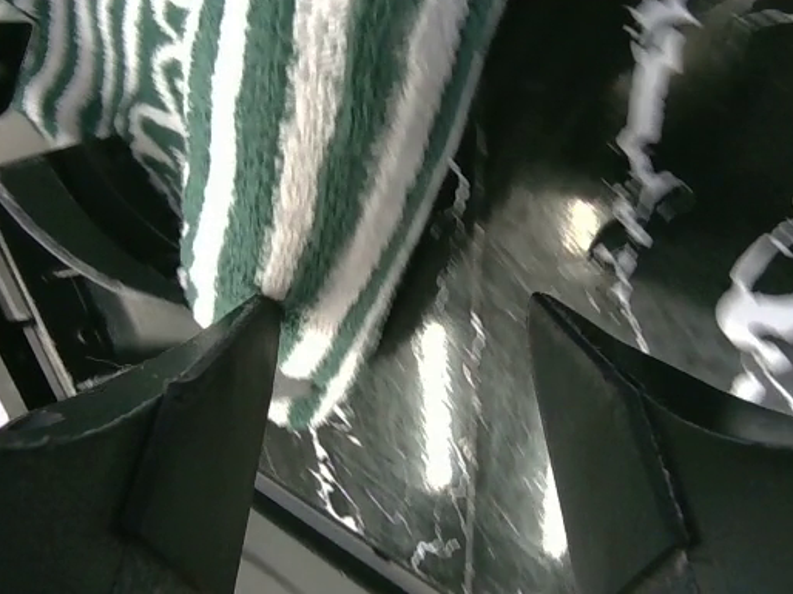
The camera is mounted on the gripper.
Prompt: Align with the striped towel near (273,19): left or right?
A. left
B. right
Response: A.

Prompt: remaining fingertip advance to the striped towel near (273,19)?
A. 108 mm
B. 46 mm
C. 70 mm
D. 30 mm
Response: D.

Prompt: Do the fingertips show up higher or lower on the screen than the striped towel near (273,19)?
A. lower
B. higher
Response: A.

